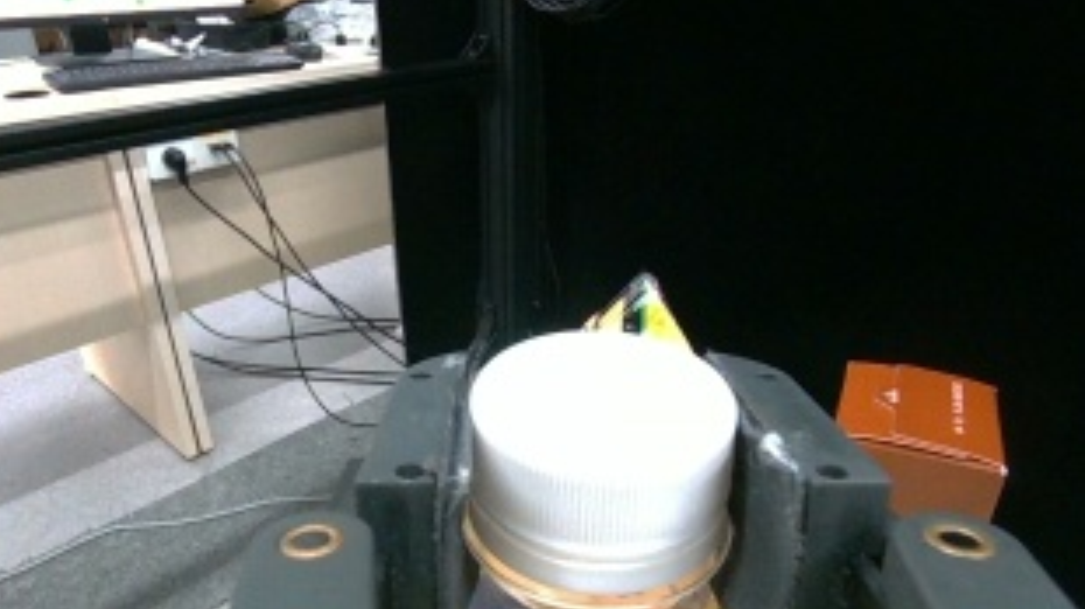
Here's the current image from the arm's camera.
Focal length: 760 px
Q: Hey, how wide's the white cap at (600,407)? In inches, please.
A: Best guess: 1.1 inches.
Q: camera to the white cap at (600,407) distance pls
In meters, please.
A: That's 0.085 meters.
